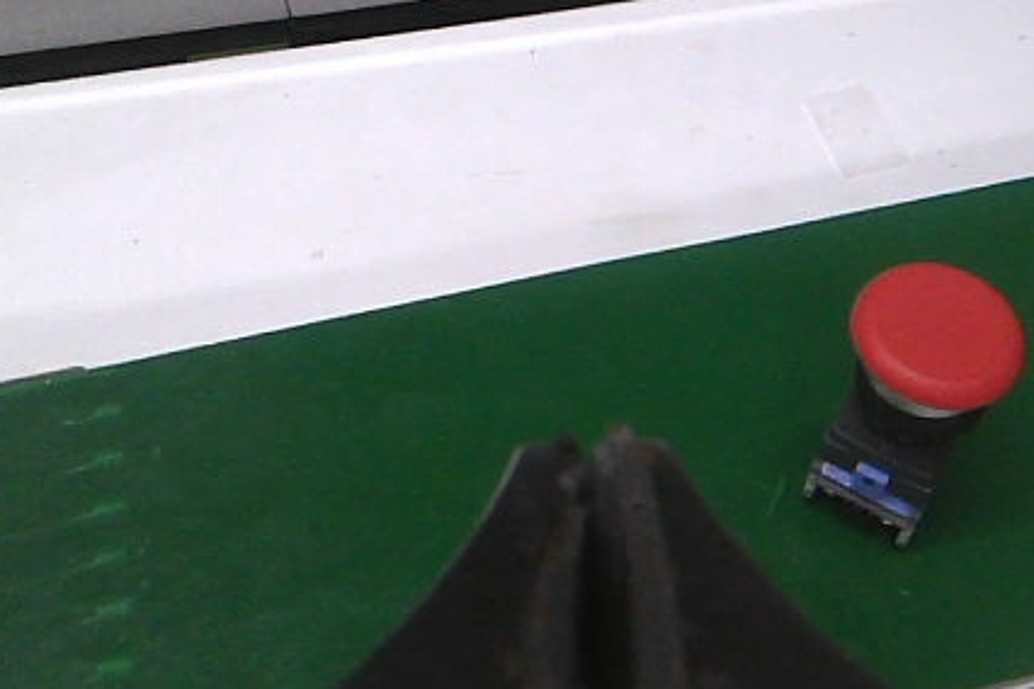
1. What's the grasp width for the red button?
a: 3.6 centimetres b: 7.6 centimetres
a: 3.6 centimetres
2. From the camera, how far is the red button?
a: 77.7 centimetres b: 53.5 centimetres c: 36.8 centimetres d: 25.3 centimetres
d: 25.3 centimetres
